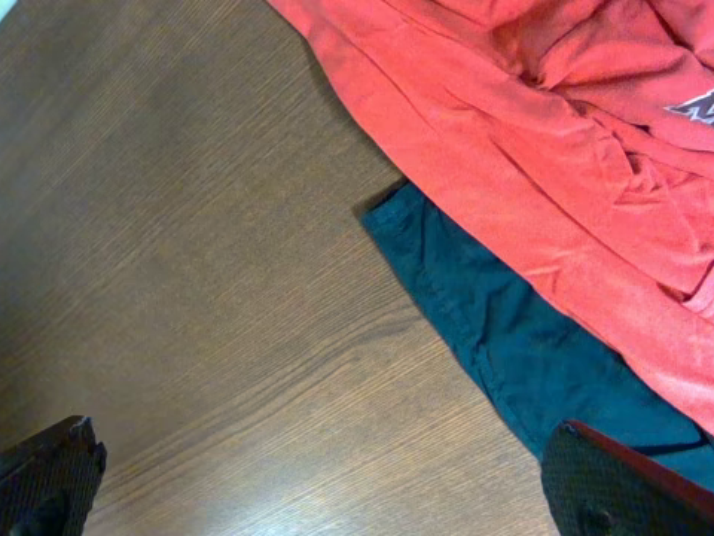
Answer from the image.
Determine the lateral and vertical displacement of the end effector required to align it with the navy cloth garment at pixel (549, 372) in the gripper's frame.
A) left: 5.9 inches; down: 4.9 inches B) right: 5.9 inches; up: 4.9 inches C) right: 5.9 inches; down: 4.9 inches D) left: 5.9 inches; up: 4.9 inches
C
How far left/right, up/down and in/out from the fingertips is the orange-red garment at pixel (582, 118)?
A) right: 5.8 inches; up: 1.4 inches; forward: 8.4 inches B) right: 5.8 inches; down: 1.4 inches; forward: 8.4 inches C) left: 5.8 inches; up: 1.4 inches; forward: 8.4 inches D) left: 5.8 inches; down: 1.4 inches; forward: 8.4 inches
A
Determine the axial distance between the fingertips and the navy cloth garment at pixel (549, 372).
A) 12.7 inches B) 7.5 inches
B
